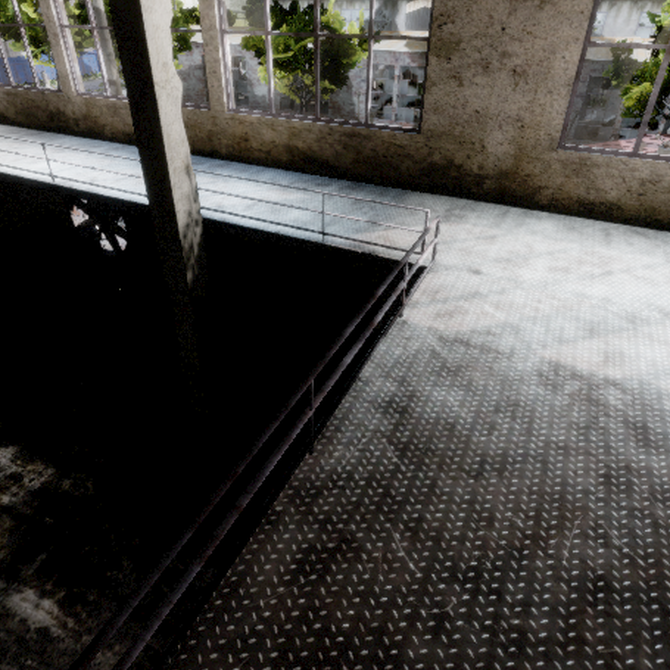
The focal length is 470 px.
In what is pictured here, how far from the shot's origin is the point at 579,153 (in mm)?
6340

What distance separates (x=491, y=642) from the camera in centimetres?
242

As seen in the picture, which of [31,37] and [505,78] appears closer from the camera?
[505,78]

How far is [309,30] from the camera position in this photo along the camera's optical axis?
23.3 m

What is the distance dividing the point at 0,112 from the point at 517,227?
492 inches

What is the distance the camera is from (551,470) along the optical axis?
3219 millimetres

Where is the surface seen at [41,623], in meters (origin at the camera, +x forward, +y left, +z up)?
(6.26, 3.68, -3.58)

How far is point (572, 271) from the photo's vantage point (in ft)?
17.9

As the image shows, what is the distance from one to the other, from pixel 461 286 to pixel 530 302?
717 millimetres

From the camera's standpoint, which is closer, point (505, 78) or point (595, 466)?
point (595, 466)

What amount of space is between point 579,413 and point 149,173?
18.0 ft

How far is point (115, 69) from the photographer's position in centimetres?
1458

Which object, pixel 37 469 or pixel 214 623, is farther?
pixel 37 469

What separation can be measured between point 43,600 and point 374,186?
25.0 ft

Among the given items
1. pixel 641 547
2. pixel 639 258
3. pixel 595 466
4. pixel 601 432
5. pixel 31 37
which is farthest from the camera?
pixel 31 37

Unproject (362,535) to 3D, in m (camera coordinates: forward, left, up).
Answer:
(2.84, -0.16, -1.13)

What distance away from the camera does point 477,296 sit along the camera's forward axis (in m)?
4.97

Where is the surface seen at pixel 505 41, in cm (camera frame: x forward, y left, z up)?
(597, -229, 394)

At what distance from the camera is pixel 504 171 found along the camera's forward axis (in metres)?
6.88

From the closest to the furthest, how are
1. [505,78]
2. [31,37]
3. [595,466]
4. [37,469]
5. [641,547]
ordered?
[641,547], [595,466], [505,78], [37,469], [31,37]

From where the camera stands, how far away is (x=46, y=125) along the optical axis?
10.7 meters

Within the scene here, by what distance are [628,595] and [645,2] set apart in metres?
49.5

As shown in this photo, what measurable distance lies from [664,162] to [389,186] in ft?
12.6
